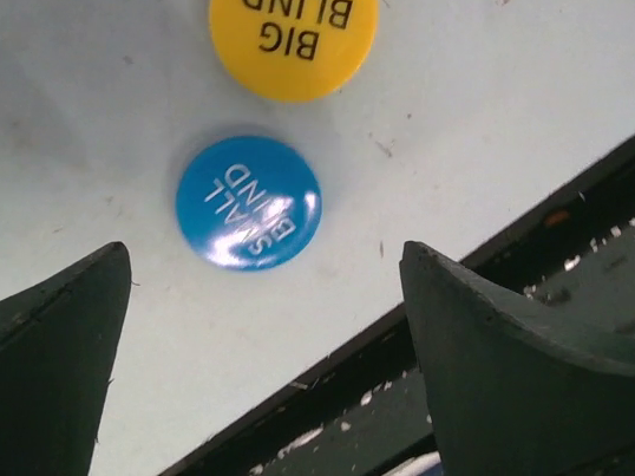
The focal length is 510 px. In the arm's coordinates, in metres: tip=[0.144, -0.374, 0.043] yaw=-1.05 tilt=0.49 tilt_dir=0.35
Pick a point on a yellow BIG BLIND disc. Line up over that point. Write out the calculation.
Yellow BIG BLIND disc: pixel (293, 12)
Spot straight below the gripper: (257, 215)
Gap right in the picture ≈ 0.011 m
Gap up in the picture ≈ 0.066 m
Picture right, in the arm's axes = (cos(yaw), sin(yaw)) = (cos(-1.05), sin(-1.05)) = (0.498, -0.867)
Picture up, in the arm's axes = (-sin(yaw), cos(yaw)) = (0.867, 0.498)
Move = gap right × picture right + gap up × picture up = 0.011 × (0.498, -0.867) + 0.066 × (0.867, 0.498) = (0.063, 0.023) m
Goal = tip + move = (0.144, -0.374) + (0.063, 0.023) = (0.207, -0.351) m
Distance to move = √(0.063² + 0.023²) = 0.067 m
Lined up to begin with (within 0.02 m)? 0.067 ≥ 0.02, so no
